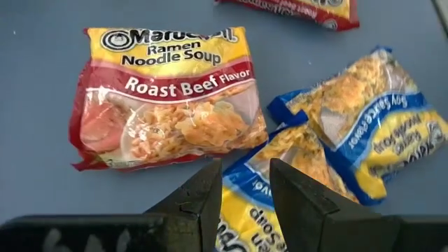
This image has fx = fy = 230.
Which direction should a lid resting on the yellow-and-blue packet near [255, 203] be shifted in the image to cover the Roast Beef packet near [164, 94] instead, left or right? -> left
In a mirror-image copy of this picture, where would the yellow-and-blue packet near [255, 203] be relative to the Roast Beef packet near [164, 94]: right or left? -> left
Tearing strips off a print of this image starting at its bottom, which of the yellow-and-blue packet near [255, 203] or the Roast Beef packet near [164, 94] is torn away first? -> the yellow-and-blue packet
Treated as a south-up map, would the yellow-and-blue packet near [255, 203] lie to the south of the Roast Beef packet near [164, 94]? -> no
